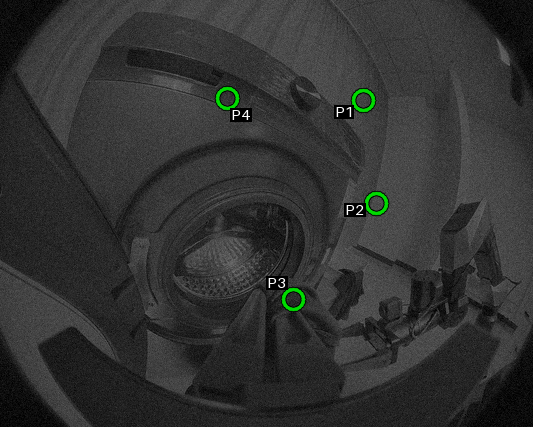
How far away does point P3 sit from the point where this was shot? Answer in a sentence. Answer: The distance from the camera to point P3 is 7.3 cm.
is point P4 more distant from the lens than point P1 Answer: no
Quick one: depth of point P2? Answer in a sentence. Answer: Measured from the camera, point P2 is 201.7 cm away.
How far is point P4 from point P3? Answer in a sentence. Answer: The straight-line distance between point P4 and point P3 is 21.8 cm.
